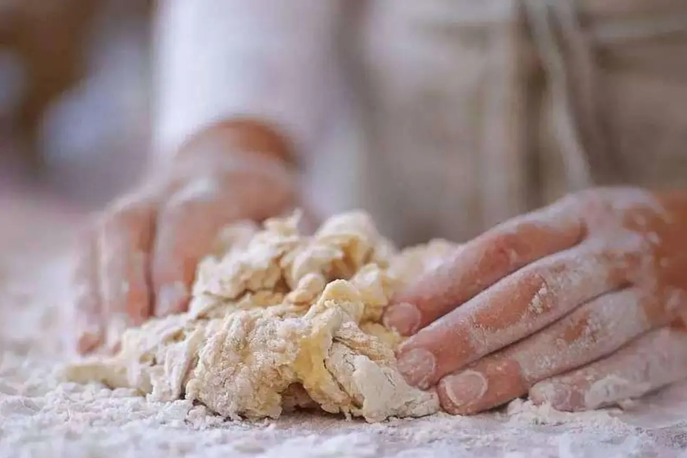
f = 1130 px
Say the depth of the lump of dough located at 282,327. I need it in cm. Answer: 41.4 centimeters.
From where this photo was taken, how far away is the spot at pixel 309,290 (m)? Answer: 0.437 meters.
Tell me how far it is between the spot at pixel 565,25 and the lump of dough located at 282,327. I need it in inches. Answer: 10.6 inches.
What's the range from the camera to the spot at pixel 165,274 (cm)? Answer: 49.2 centimeters.
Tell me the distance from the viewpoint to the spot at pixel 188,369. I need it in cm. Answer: 42.4 centimeters.
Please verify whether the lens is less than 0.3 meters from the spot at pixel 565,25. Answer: No.
